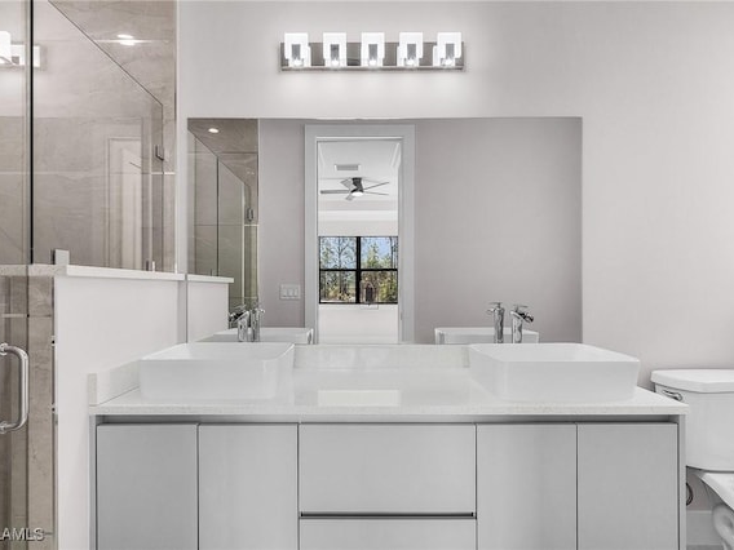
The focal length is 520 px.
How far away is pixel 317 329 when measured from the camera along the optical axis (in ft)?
7.13

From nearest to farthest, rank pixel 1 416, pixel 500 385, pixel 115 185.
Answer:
pixel 1 416 < pixel 500 385 < pixel 115 185

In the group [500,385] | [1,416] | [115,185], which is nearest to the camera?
[1,416]

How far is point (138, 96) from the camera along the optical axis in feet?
6.65

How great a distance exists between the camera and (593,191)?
2.15m

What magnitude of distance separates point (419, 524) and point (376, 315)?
0.85 m

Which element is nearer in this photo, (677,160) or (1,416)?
(1,416)

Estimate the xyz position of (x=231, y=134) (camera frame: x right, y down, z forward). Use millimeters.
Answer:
(-573, -595, 2191)

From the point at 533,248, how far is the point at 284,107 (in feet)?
3.93

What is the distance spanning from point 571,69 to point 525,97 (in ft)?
0.74

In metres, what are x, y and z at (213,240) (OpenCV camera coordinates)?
(-0.66, -0.15, 2.22)

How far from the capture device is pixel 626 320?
217 cm

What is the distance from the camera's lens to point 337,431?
1.55m

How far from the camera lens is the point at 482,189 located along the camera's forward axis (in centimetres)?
216

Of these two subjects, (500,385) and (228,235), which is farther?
(228,235)

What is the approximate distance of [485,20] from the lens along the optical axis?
84.9 inches

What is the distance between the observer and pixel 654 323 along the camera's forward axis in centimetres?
216

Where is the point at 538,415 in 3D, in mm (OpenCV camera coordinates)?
(516, 423, 1553)

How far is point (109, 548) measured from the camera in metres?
1.55

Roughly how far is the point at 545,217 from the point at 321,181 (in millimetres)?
955

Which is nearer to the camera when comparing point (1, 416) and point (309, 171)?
point (1, 416)

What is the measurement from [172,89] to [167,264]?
2.41 ft

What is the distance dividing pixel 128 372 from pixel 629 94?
7.25 ft
